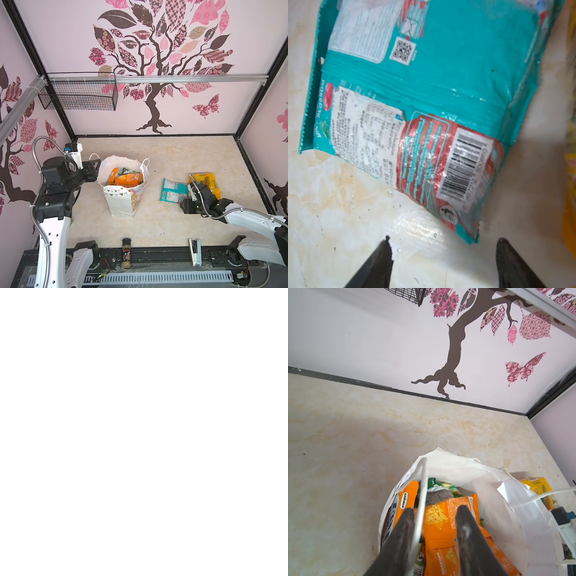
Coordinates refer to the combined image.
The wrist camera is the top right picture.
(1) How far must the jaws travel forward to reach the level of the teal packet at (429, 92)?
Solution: 3.0 centimeters or so.
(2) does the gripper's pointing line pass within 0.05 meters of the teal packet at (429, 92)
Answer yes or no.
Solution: no
